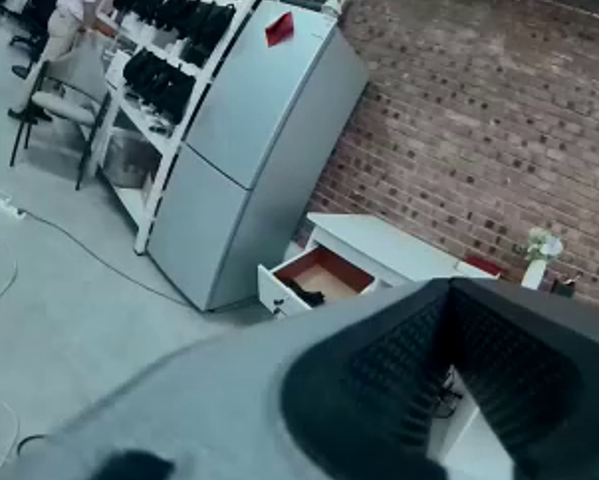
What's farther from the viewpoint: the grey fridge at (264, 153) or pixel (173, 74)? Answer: Pixel (173, 74) is farther.
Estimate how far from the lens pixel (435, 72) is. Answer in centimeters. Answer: Looks like 138.9 cm.
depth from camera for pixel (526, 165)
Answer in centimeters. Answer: Roughly 115.8 cm from the viewpoint.
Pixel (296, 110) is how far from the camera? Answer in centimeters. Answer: Depth: 130.6 cm.
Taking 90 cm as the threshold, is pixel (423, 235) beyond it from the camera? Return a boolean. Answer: True
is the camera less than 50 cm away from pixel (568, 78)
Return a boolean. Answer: False
